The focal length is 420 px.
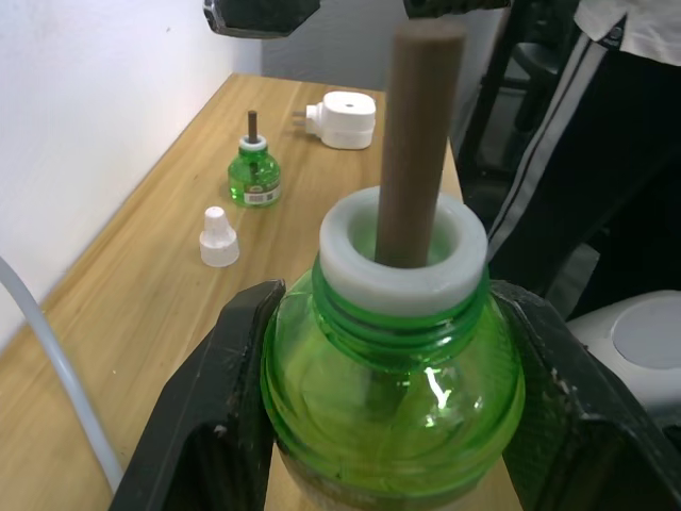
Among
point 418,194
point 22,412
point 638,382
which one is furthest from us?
point 638,382

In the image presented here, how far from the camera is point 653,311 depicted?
1.042ft

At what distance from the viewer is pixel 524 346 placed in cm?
6.9

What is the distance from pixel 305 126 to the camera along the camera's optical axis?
40.7cm

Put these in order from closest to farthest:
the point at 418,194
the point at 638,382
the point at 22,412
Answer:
the point at 418,194
the point at 22,412
the point at 638,382

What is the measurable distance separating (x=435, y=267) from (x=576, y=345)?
0.095 feet

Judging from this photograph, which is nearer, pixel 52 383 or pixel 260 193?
pixel 52 383

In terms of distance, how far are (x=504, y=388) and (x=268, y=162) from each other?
277mm

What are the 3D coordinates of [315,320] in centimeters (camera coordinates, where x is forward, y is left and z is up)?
(6.5, 0.4, -1.0)

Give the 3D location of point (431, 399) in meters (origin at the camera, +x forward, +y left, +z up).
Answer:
(0.062, -0.013, -0.021)

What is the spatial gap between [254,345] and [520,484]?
51mm

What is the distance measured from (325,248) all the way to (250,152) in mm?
257

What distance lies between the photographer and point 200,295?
0.846 ft

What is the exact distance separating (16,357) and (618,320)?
1.335ft

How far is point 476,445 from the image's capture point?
6.4 cm

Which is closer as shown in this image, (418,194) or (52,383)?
(418,194)

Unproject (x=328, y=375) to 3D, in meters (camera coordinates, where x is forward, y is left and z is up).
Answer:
(0.063, 0.002, -0.018)

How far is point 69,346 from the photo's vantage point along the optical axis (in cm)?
22.6

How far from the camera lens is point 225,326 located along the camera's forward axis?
0.236 feet

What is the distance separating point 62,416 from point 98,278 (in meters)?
0.095

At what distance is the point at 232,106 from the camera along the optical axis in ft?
1.493

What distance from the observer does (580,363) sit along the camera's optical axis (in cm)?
6.3

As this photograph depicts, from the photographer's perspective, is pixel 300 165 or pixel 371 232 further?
pixel 300 165
